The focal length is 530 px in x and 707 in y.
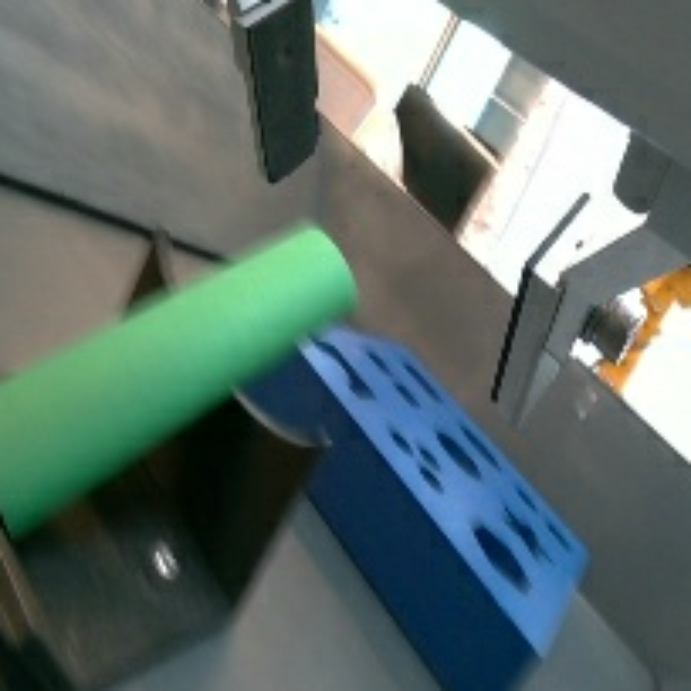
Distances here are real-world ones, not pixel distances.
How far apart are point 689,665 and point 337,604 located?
0.411 m

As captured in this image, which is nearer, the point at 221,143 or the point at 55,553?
the point at 55,553

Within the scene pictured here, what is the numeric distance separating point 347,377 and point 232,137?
30.4 centimetres

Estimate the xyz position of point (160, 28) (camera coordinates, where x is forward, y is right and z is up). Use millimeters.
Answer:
(504, -173, 223)

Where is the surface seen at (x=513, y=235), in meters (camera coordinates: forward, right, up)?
(0.696, 0.223, 0.110)

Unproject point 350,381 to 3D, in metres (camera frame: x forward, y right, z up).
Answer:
(0.391, 0.004, -0.020)

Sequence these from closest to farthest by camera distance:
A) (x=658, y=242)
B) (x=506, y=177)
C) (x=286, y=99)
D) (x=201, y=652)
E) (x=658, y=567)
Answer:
(x=658, y=242) → (x=286, y=99) → (x=201, y=652) → (x=658, y=567) → (x=506, y=177)

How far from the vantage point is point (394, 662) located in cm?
27.3

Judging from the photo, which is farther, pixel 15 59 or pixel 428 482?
pixel 15 59

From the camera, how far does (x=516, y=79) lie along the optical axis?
10.777ft

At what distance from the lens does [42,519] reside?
175 mm

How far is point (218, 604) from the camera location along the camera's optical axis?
0.711 ft

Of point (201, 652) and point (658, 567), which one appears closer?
point (201, 652)

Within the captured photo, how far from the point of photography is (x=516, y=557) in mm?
332

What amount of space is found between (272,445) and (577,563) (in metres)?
0.301

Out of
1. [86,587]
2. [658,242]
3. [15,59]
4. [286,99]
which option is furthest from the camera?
[15,59]

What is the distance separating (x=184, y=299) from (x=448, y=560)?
0.174 metres

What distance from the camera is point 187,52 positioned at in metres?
0.531

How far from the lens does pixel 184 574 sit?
0.713 feet

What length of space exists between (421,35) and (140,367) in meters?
3.391

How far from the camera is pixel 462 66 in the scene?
336.0 centimetres

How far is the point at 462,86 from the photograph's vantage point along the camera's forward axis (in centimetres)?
337.1
